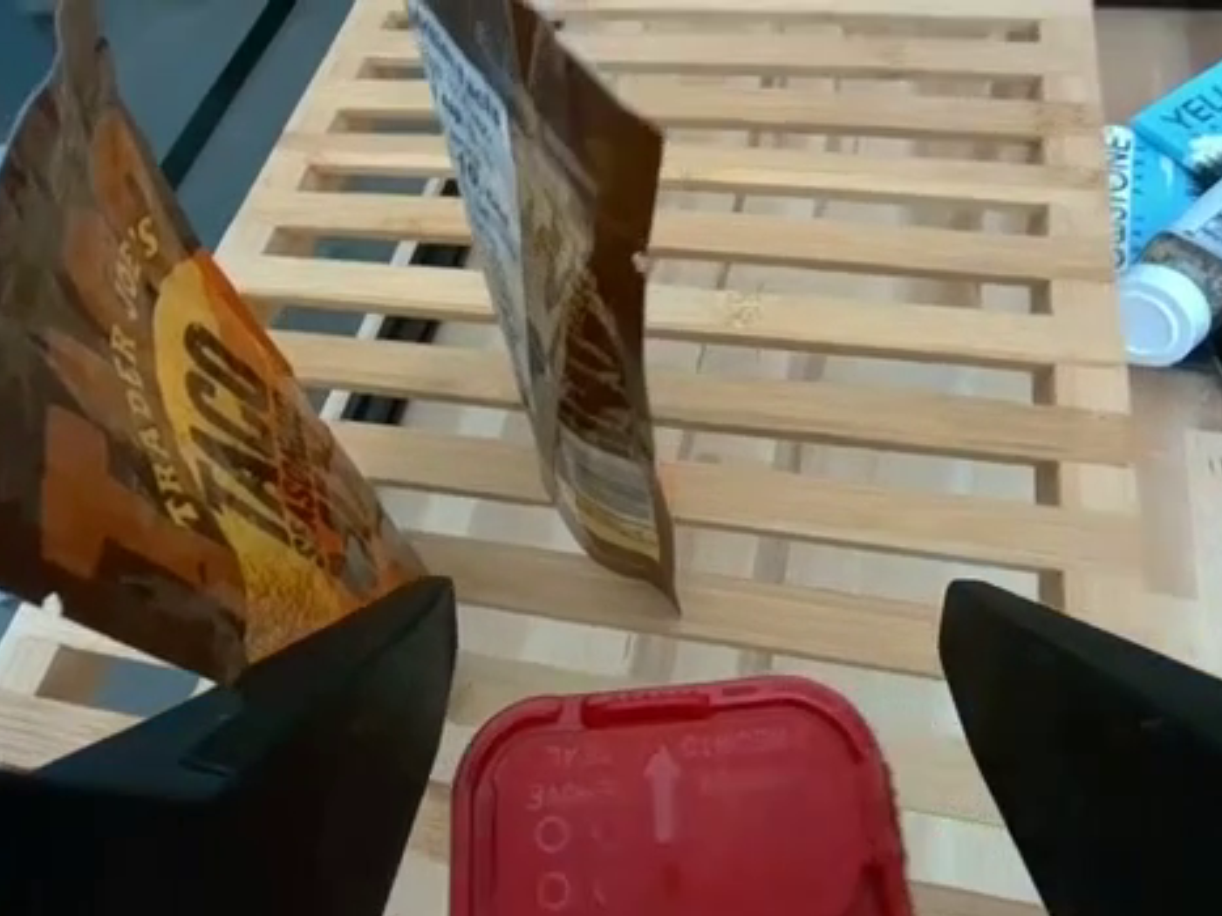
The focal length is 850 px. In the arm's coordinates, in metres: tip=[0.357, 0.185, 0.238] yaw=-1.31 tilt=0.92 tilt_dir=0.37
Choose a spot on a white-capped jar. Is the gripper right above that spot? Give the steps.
White-capped jar: at (1197, 263)
Going straight down, the gripper lands at: (709, 764)
Offset right in the picture ~ 0.215 m
Offset up in the picture ~ 0.224 m
Picture right, in the arm's axes = (cos(yaw), sin(yaw)) = (cos(-1.31), sin(-1.31)) = (0.258, -0.966)
Picture up, in the arm's axes = (-sin(yaw), cos(yaw)) = (0.966, 0.258)
Move = offset right * picture right + offset up * picture up = 0.215 * (0.258, -0.966) + 0.224 * (0.966, 0.258) = (0.272, -0.150) m
Target = tip + move = (0.357, 0.185) + (0.272, -0.150) = (0.629, 0.035) m
Length of the move = sqrt(0.272**2 + (-0.150)**2) = 0.311 m
Lined up (within 0.02 m)? 0.311 >= 0.02, so no
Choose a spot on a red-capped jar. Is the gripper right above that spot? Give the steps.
Red-capped jar: at (673, 804)
Going straight down, the gripper lands at: (709, 764)
Offset right in the picture ~ -0.001 m
Offset up in the picture ~ -0.024 m
Picture right, in the arm's axes = (cos(yaw), sin(yaw)) = (cos(-1.31), sin(-1.31)) = (0.258, -0.966)
Picture up, in the arm's axes = (-sin(yaw), cos(yaw)) = (0.966, 0.258)
Move = offset right * picture right + offset up * picture up = -0.001 * (0.258, -0.966) + (-0.024) * (0.966, 0.258) = (-0.023, -0.005) m
Target = tip + move = (0.357, 0.185) + (-0.023, -0.005) = (0.334, 0.180) m
Length of the move = sqrt((-0.023)**2 + (-0.005)**2) = 0.024 m
Lined up (within 0.02 m)? 0.024 >= 0.02, so no
